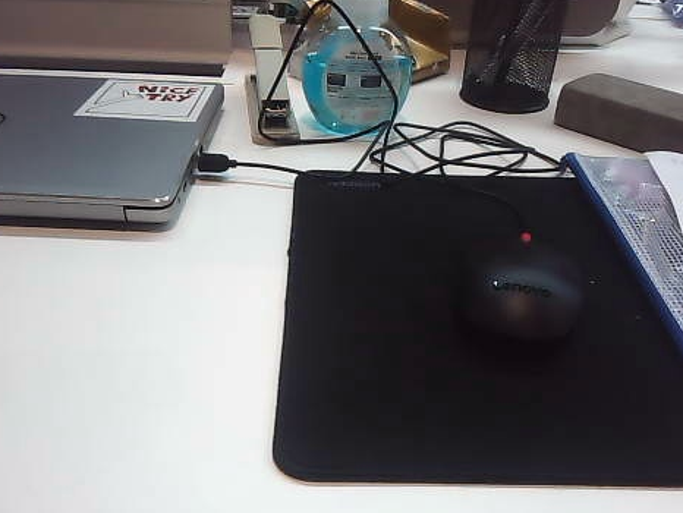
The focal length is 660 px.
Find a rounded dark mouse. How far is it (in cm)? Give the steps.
Location: (522, 289)
Edges: (465, 277), (582, 296)
Span in pixels = sqrt((582 - 465)**2 + (296 - 277)**2) = 119 px
Physical span ~ 5.6 cm
Depth = focal length * physical span / span in pixels = 660 * 5.6 / 119 = 31.1 cm
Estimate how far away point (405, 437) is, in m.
0.275
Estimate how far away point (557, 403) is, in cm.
29.5
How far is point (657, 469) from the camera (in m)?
0.267
